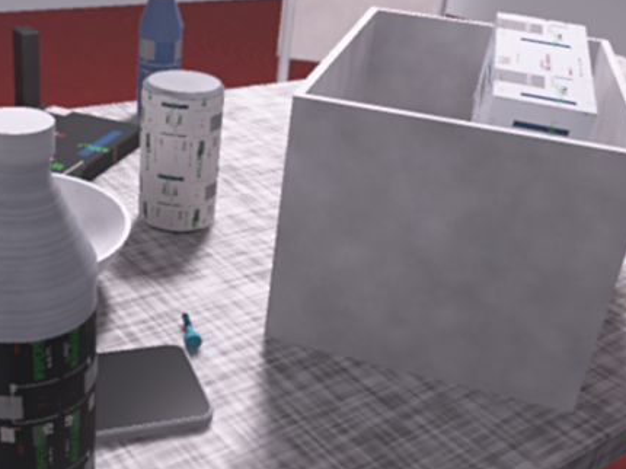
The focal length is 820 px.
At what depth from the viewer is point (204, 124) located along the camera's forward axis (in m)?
0.638

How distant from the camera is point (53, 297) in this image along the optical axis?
1.029 ft

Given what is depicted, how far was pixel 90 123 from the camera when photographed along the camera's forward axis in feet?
2.725

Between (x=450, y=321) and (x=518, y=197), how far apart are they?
9.1 cm

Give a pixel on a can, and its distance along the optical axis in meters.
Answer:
(179, 150), 0.640 meters

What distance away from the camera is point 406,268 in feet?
1.688

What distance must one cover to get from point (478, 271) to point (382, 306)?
64mm

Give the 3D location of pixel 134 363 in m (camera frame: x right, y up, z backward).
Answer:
(-0.110, -0.079, -0.497)

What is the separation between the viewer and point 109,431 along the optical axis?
44.1cm

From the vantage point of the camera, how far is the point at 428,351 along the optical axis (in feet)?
1.757

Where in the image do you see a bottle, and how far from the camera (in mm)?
(21, 345), 316 mm

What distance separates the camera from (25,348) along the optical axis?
317mm

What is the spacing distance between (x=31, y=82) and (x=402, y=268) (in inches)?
83.56

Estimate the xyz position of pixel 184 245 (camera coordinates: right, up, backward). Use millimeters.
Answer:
(-104, -9, -660)

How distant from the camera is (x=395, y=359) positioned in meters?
0.543
